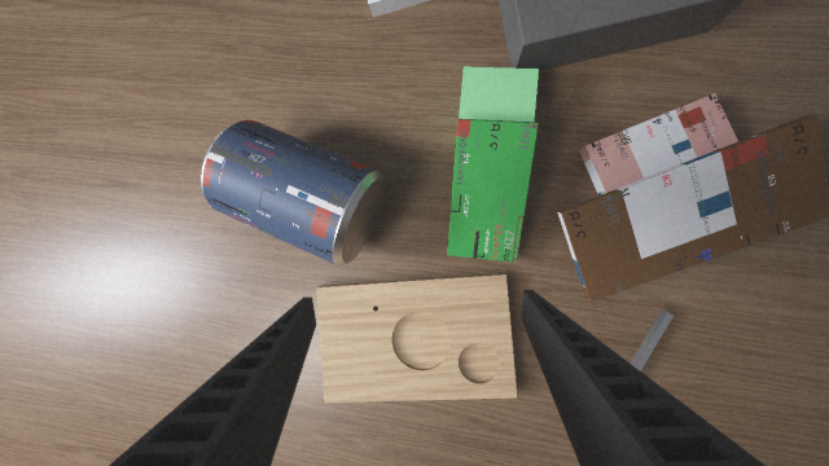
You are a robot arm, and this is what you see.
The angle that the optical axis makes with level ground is 82°.
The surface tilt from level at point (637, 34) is 90°.
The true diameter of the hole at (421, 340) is 1.8 inches.
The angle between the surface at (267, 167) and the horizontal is 14°.
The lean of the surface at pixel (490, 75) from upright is 90°.
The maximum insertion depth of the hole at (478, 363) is 0.2 inches.
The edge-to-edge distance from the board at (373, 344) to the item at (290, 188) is 0.9 inches.
